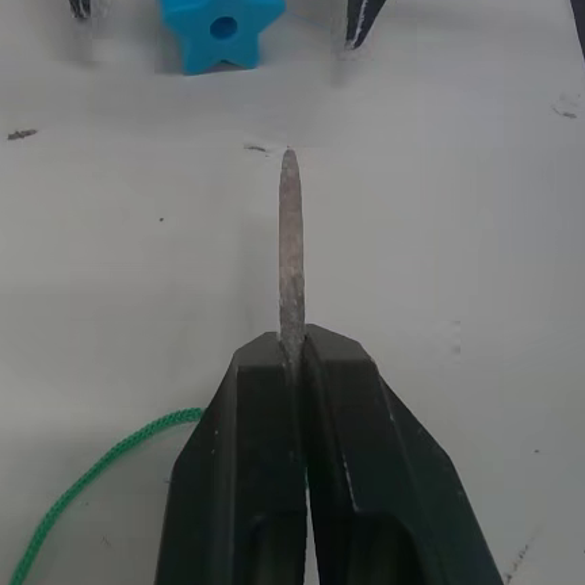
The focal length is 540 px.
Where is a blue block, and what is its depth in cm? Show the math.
Pixel: (218, 14)
Edges: (167, 24), (270, 24)
Apparent size = 270 − 167 = 103 px
True size ≈ 2.7 cm
Depth = focal length × true size / apparent size = 540 × 2.7 / 103 = 14.2 cm
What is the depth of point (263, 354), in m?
0.082
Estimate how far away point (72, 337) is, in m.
0.115
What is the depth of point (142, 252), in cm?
12.5
